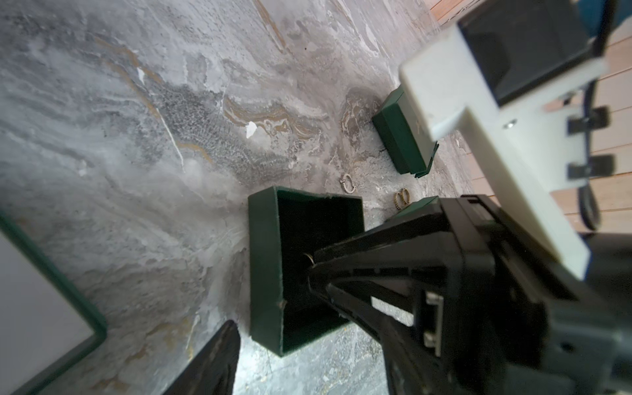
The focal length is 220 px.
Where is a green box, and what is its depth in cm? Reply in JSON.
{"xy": [389, 121], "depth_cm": 24.8}
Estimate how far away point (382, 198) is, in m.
0.253
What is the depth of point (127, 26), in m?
0.112
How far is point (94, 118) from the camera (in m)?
0.098
